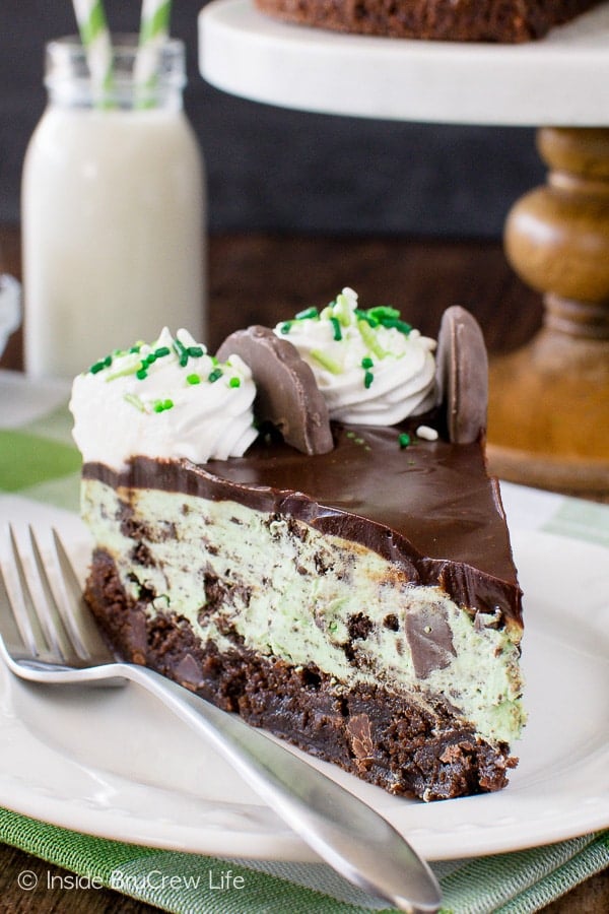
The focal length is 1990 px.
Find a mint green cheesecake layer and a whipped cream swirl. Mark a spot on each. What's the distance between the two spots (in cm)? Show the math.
Mint green cheesecake layer: pixel (305, 599), depth ≈ 43.3 cm
Whipped cream swirl: pixel (163, 404), depth ≈ 44.1 cm
Difference across the image ≈ 5.3 cm
Depth difference = 44.1 - 43.3 = 0.8 cm
Total distance = sqrt(difference across the image^2 + depth difference^2) = sqrt(5.3^2 + 0.8^2) = 5.4 cm
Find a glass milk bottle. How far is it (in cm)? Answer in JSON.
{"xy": [110, 210], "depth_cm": 64.7}
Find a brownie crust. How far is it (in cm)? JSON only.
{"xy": [305, 703], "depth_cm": 44.0}
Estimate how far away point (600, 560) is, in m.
0.488
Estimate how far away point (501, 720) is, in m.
0.406
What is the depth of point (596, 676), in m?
0.447
